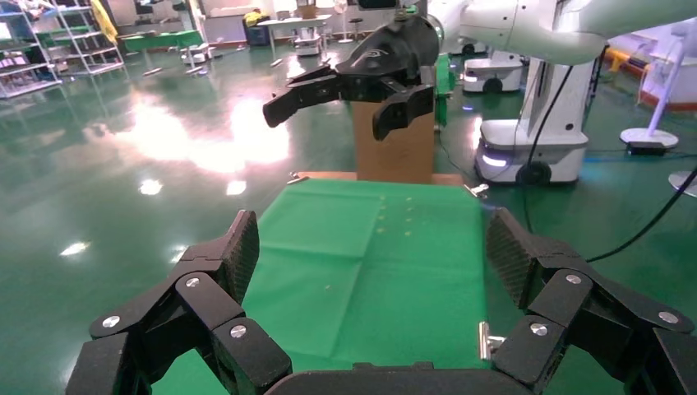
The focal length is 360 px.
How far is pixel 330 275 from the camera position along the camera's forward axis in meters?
0.826

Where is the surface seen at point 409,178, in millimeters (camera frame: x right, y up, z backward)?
(363, 138, -2159)

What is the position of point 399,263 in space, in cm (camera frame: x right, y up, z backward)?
(11.8, -14.7, -85.0)

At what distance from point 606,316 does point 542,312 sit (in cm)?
2.2

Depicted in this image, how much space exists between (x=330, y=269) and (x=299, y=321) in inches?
6.26

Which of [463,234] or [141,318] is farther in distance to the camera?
[463,234]

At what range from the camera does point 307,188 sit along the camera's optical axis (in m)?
1.150

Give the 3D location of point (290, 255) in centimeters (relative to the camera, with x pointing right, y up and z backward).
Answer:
(-14.6, -13.3, -88.8)

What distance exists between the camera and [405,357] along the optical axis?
2.114 ft

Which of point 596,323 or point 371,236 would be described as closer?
point 596,323

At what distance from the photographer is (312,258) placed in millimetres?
875

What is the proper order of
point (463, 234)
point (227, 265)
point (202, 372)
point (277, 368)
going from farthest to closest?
point (463, 234) → point (202, 372) → point (227, 265) → point (277, 368)

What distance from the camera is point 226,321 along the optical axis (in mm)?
92

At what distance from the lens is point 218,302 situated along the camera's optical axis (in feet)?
0.325

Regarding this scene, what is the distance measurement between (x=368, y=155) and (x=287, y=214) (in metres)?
1.161

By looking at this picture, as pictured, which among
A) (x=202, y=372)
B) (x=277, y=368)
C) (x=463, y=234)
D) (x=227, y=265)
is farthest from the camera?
(x=463, y=234)

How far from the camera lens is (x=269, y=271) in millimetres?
842

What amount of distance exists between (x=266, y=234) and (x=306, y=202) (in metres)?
0.177

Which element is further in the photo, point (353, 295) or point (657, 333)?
point (353, 295)

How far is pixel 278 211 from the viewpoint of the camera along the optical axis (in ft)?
3.435

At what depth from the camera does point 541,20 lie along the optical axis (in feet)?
1.729

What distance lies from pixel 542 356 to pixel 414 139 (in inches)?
78.79

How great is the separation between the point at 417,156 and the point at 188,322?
2040 millimetres
